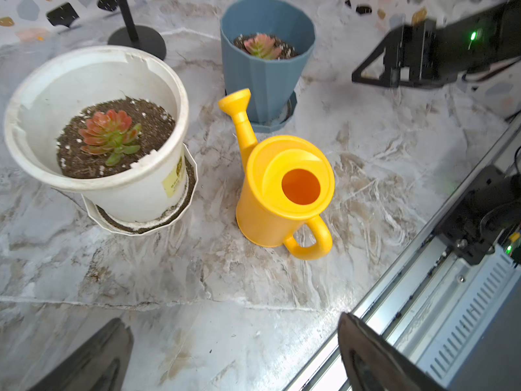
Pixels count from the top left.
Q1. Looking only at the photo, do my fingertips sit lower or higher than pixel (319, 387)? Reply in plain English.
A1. The fingertips are higher in the photo.

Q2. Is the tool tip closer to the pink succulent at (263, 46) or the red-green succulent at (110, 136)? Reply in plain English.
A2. I'd say the red-green succulent.

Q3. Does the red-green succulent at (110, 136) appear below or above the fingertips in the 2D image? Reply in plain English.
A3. In the 2D image, the red-green succulent at (110, 136) is above the fingertips.

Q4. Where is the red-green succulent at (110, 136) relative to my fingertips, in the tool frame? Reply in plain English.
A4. It's 13.5 cm to the left, 4.2 cm up and 18.1 cm forward.

